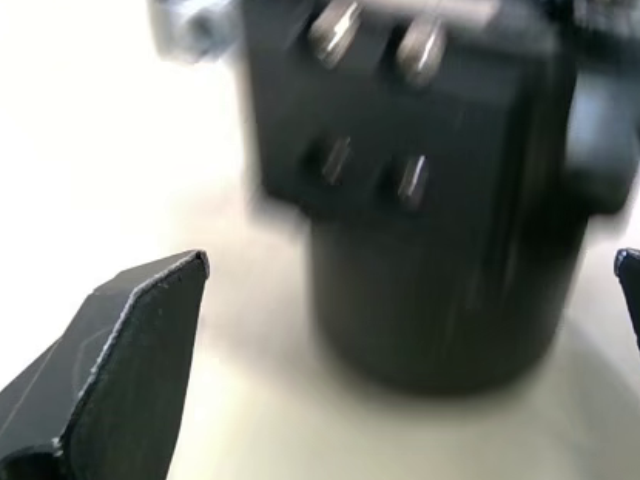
What's the distance to the point at (495, 369) from the camera position? Give it in mm. 99
What's the distance to the point at (306, 206) from the camera position? Give it in mm. 77
What's the distance to the point at (626, 377) from the camera position? Give it in mm. 107
What's the distance to the point at (594, 423) from the camera position? Give it in mm. 100
